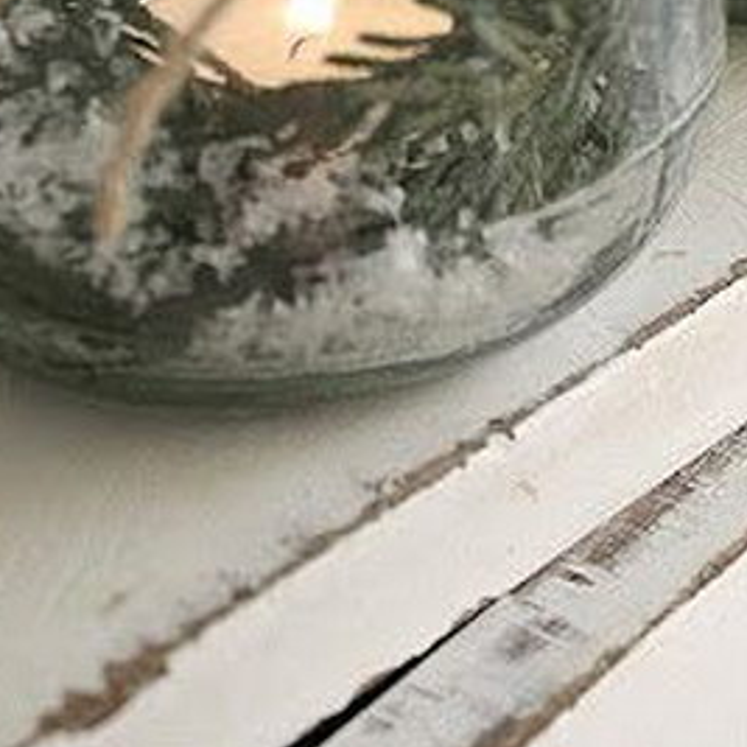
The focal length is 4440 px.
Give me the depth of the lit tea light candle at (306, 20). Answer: ~58.4 cm
